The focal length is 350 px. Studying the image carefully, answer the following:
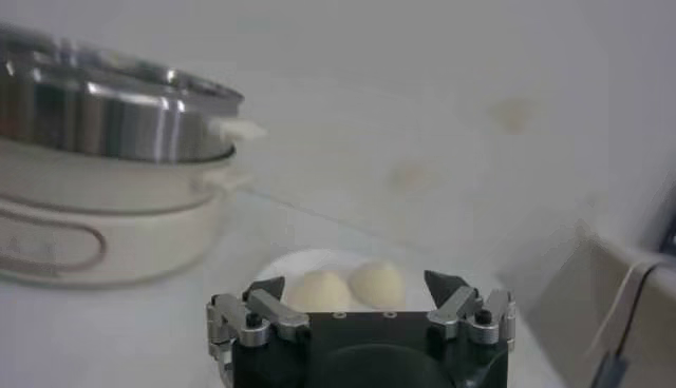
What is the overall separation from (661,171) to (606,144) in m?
0.11

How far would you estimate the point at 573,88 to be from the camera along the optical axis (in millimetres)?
612

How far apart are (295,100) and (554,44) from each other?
479 millimetres

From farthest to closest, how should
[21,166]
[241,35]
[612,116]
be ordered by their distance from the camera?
[241,35]
[612,116]
[21,166]

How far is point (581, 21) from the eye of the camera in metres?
0.59

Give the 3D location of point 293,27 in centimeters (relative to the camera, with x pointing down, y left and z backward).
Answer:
(-33.9, 9.3, -67.9)

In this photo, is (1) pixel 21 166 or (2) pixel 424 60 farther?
(2) pixel 424 60

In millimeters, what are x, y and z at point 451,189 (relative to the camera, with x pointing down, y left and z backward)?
(-22, -218, -686)

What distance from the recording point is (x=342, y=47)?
669mm

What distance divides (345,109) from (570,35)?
1.348 ft

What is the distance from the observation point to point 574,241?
675 millimetres

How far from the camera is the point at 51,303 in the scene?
30.0 centimetres

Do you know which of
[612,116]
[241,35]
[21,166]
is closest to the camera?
[21,166]

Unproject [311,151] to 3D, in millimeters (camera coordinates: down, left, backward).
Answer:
(-100, 61, -711)

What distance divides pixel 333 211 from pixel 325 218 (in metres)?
0.02

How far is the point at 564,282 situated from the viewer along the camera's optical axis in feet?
2.28

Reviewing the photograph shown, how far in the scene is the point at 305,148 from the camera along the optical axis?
711 mm

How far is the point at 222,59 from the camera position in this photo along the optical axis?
0.71 m

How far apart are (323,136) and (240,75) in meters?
0.21

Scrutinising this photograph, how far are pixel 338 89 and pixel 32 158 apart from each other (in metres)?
0.50

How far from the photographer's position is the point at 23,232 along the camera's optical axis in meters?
0.31

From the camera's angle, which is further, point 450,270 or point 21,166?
point 450,270

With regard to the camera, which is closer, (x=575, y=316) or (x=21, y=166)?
(x=21, y=166)
